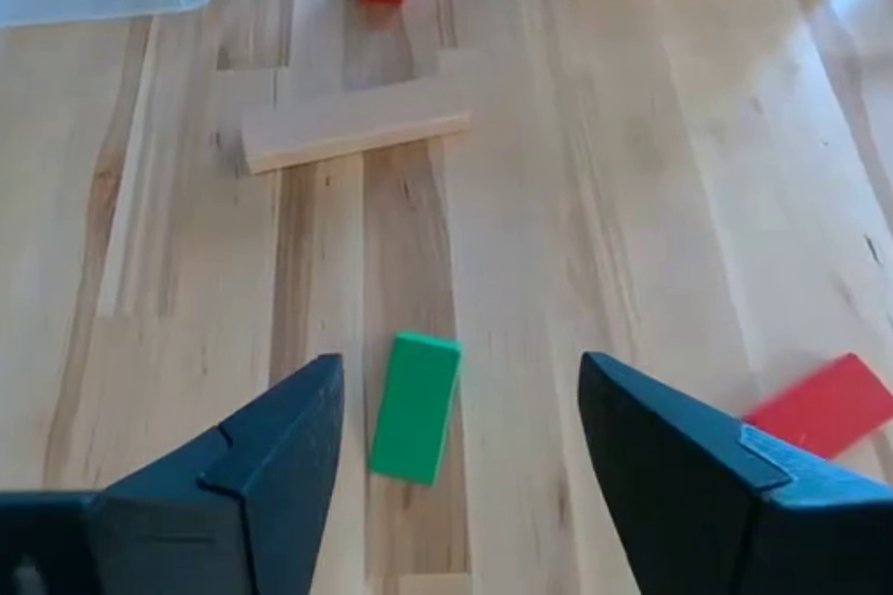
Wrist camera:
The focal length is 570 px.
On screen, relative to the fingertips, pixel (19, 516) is lower.
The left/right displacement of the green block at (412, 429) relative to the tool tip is 0.5 inches to the left.
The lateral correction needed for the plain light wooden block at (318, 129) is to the left.
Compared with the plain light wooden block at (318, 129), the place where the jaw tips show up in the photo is lower.
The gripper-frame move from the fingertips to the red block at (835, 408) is 6.7 inches to the right, 3.3 inches down and 4.5 inches forward.
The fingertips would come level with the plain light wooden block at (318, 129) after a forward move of 8.6 inches.
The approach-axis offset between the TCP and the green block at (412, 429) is 4.5 inches.
